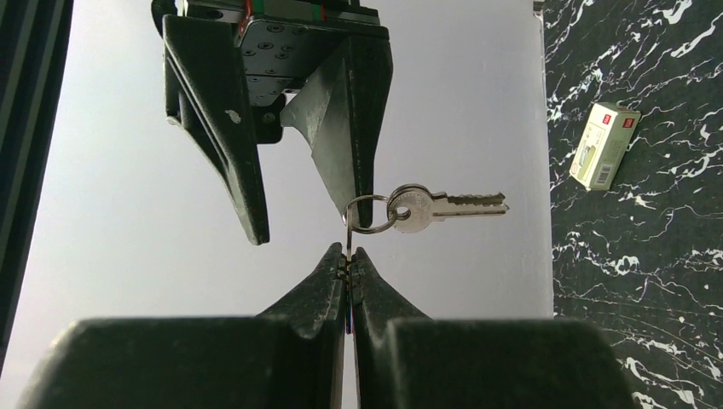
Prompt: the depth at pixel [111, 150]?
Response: 72.0 centimetres.

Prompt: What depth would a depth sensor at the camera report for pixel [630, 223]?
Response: 48.7 centimetres.

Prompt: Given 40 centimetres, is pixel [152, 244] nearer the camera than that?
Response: No.

